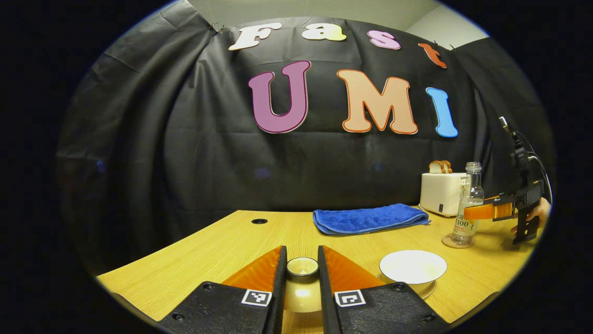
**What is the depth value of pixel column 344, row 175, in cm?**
62.0 cm.

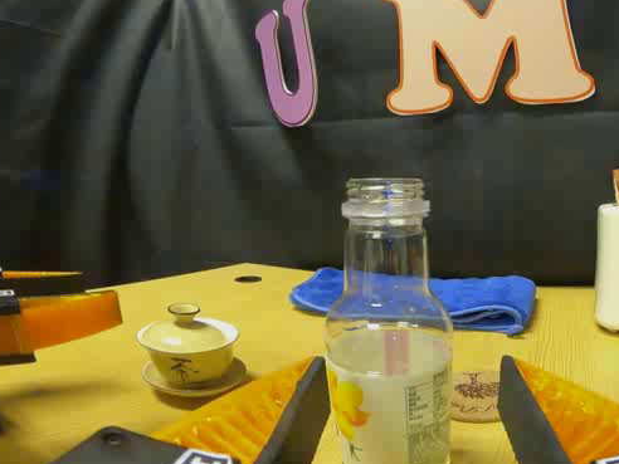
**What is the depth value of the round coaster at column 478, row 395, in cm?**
27.2 cm.

